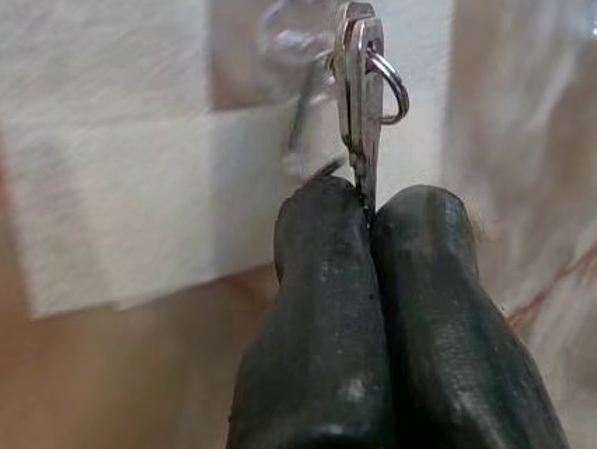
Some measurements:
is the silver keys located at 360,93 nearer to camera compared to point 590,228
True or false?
true
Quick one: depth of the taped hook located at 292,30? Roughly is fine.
10 cm
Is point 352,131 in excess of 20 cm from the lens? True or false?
false
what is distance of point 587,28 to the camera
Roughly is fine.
16 cm
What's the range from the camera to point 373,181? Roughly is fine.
10 cm
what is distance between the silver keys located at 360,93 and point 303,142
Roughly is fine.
2 cm
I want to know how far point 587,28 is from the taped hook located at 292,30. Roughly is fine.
11 cm
